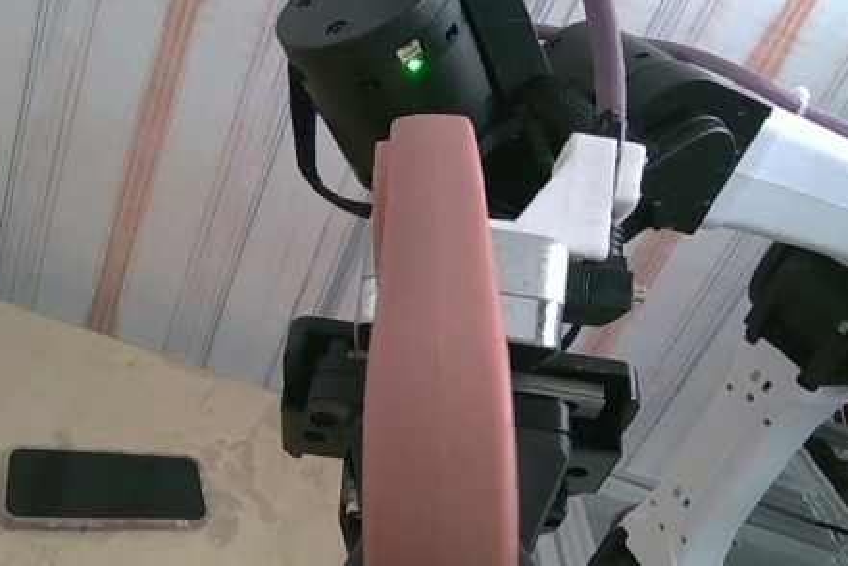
[request] From the camera, how far is the dark phone at pixel [56, 488]? Reply in plain English.
[reply] 561 mm from the camera.
